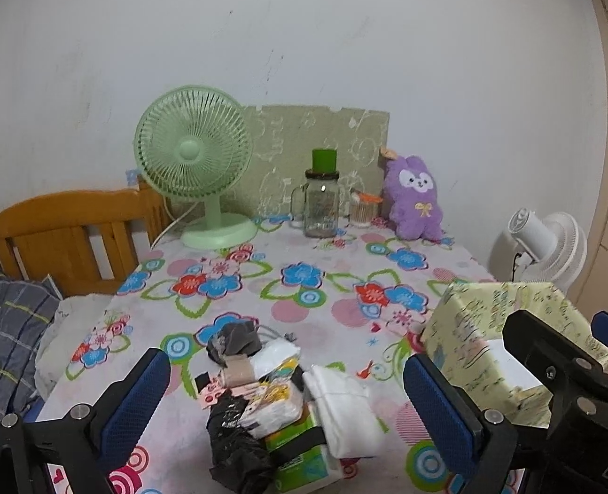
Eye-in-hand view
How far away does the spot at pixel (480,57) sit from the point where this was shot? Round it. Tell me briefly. The spot at pixel (480,57) is at a depth of 57 centimetres.
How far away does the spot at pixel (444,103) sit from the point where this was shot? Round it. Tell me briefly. The spot at pixel (444,103) is at a depth of 64 centimetres.
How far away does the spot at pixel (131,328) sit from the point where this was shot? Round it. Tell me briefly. The spot at pixel (131,328) is at a depth of 34 centimetres.
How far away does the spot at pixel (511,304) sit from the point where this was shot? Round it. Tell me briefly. The spot at pixel (511,304) is at a depth of 29 centimetres.
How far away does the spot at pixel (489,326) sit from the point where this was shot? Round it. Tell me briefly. The spot at pixel (489,326) is at a depth of 30 centimetres.
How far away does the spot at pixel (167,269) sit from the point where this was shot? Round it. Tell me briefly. The spot at pixel (167,269) is at a depth of 49 centimetres.
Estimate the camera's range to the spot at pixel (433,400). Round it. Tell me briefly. The spot at pixel (433,400) is at a depth of 8 centimetres.
